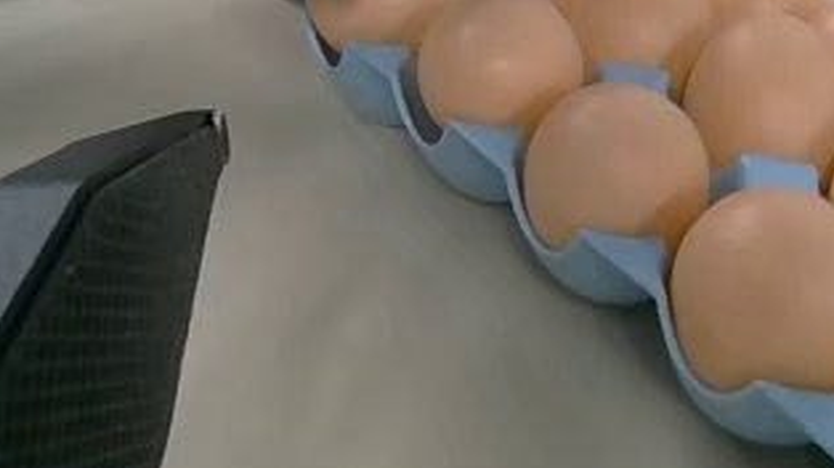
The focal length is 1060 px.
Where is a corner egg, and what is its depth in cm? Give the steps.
Location: (776, 296)
Opposite edges: (776, 190), (776, 381)
Apparent size = 381 - 190 = 191 px
Actual size ≈ 3.6 cm
Depth = focal length × actual size / apparent size = 1060 × 3.6 / 191 = 20.0 cm
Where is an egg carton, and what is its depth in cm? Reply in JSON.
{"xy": [617, 269], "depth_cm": 21.2}
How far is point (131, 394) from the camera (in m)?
0.078
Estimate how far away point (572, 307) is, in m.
0.243
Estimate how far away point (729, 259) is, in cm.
19.4
